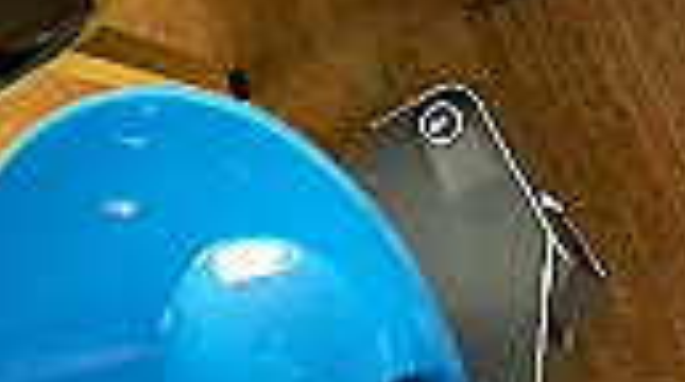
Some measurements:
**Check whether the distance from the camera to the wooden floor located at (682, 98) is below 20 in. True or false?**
False.

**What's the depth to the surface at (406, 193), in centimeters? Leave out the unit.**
65.6

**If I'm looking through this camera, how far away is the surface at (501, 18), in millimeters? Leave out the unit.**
857

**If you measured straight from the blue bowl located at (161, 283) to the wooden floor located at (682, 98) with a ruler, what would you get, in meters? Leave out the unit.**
0.812

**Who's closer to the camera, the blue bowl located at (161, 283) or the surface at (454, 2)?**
blue bowl located at (161, 283)

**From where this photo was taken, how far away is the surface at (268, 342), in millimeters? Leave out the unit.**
182

